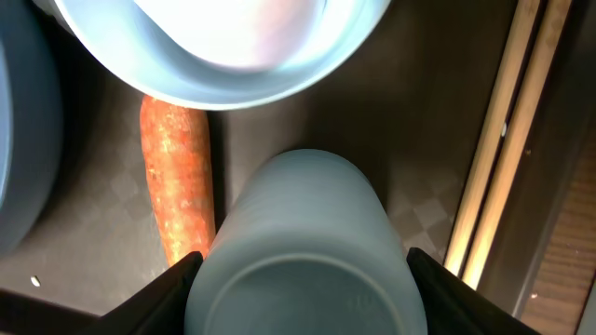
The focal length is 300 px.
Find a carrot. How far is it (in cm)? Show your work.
Pixel: (174, 129)
Endpoints: (147, 181), (211, 176)
Span in the image = √((211 − 147)² + (181 − 176)²) = 64 px
Actual span ≈ 2.6 cm
Depth = focal length × actual span ÷ span in the image = 300 × 2.6 ÷ 64 = 12.2 cm
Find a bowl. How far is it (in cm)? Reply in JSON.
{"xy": [123, 37], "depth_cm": 10.8}
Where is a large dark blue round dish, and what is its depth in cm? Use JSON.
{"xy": [30, 91], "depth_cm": 10.9}
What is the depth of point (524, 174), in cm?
13.8
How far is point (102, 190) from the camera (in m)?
0.154
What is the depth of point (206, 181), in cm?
13.0
